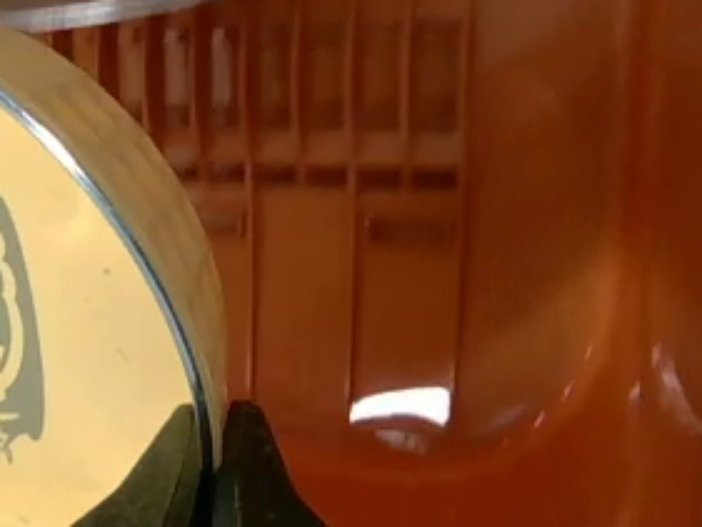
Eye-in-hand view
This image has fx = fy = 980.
Pick the nearer of the point at (475, 388) and the point at (51, 161).
point at (51, 161)
how far away is the point at (388, 450) from the camera in this shot
Give it in cm.
30.3
I want to know how far the point at (460, 325) is from the camera. Give it in cm.
29.5
The point at (323, 485) and the point at (51, 161): distance? Give it in cm.
17.8
Checking: how far is the point at (478, 131) from my camera right now? Give it in cm.
28.5
Depth to the point at (323, 485), please. Give it in cm.
29.9
What depth does the camera see the point at (276, 368) at? Give it in cm.
31.0
